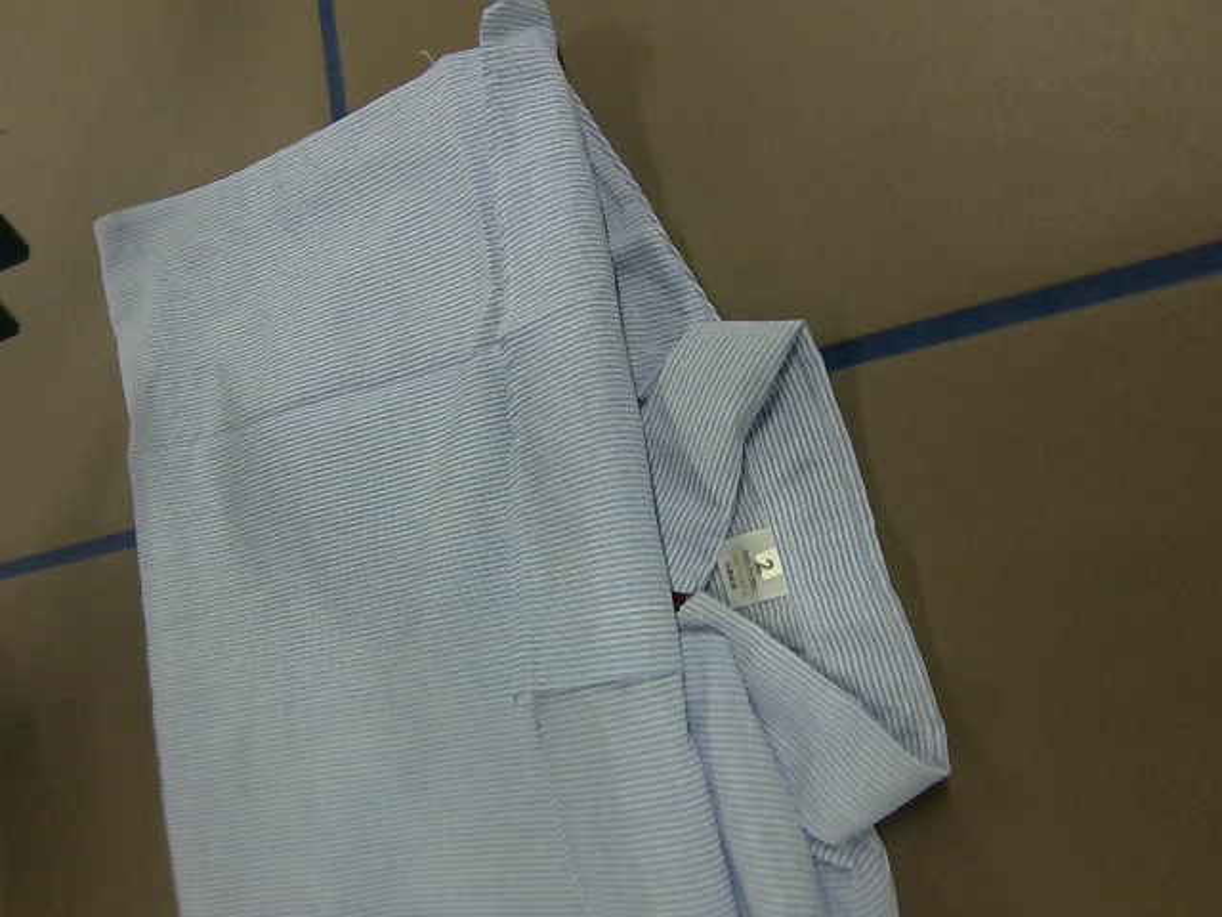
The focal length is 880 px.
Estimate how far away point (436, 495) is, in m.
0.392
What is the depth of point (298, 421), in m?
0.430
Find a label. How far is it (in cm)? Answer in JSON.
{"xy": [749, 558], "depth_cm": 32.3}
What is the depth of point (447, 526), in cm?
38.7
